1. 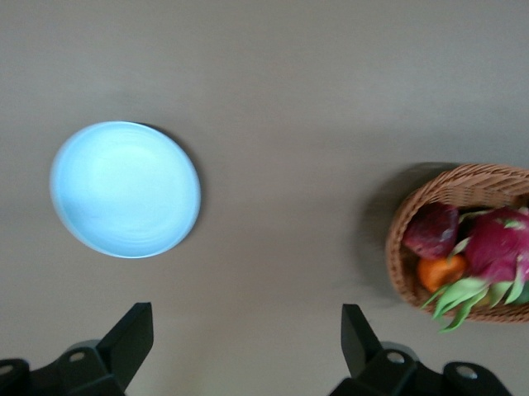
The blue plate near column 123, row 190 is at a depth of 46 centimetres.
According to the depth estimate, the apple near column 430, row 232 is 44 centimetres from the camera.
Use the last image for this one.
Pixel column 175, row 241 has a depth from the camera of 47 centimetres.
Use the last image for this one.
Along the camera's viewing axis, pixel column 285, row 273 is 53 centimetres out.
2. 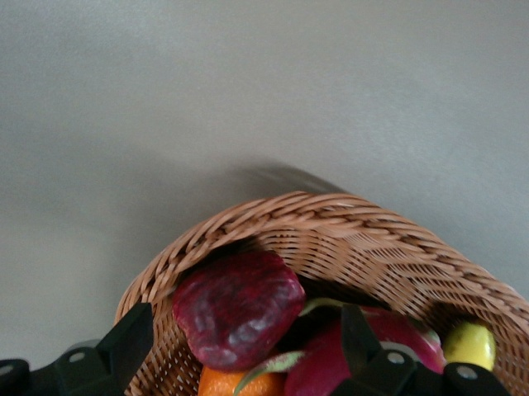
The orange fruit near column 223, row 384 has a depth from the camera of 21 centimetres.
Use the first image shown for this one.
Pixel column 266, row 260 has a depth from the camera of 52 centimetres.
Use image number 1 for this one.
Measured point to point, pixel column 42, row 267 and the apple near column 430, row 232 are 58 centimetres apart.
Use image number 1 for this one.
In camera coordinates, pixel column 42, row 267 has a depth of 49 centimetres.
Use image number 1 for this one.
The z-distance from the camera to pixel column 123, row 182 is 46 centimetres.
